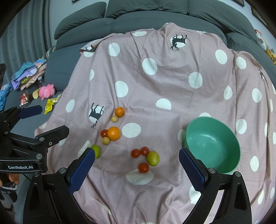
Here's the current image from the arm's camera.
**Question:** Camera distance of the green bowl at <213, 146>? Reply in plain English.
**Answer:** The camera is separated from the green bowl at <213, 146> by 30.0 centimetres.

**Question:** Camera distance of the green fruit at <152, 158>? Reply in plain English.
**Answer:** The camera is separated from the green fruit at <152, 158> by 26.3 centimetres.

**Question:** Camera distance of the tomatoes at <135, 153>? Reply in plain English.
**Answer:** The camera is separated from the tomatoes at <135, 153> by 28.7 centimetres.

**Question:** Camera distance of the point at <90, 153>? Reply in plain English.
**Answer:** The camera is separated from the point at <90, 153> by 9.5 centimetres.

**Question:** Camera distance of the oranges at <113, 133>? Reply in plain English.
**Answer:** The camera is separated from the oranges at <113, 133> by 32.6 centimetres.

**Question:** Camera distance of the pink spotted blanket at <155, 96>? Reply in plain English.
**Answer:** The camera is separated from the pink spotted blanket at <155, 96> by 45.4 centimetres.

